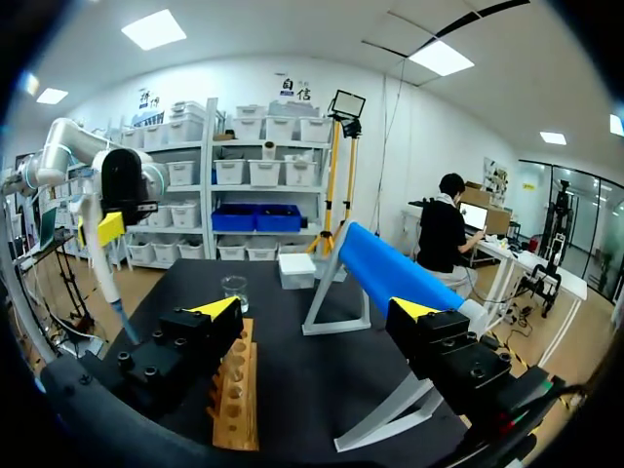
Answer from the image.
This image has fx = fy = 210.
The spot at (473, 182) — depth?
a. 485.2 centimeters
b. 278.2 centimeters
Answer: b
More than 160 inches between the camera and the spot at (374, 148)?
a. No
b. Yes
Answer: a
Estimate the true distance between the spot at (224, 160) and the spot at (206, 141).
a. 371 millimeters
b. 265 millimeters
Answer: b
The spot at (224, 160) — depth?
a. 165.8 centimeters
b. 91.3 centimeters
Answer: a
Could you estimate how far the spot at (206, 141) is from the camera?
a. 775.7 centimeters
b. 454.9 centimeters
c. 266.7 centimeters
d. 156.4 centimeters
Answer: d
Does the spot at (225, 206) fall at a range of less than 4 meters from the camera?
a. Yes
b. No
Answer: a
